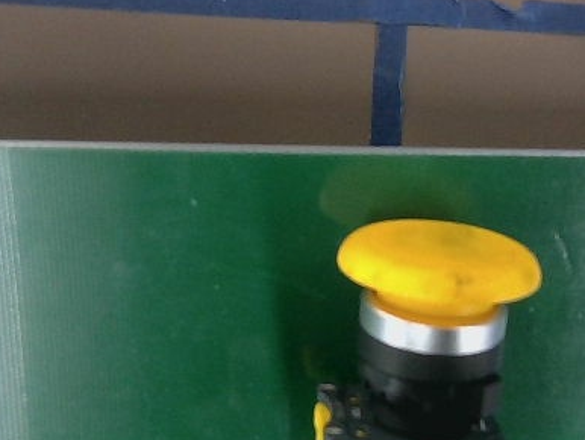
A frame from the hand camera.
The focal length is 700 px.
[request] Longest side of the yellow-capped button seen at (431, 272) — how long?
[reply] 4.2 cm, roughly.
[request] What depth does the camera see the yellow-capped button seen at (431, 272) at?
[reply] 13.7 cm from the camera.
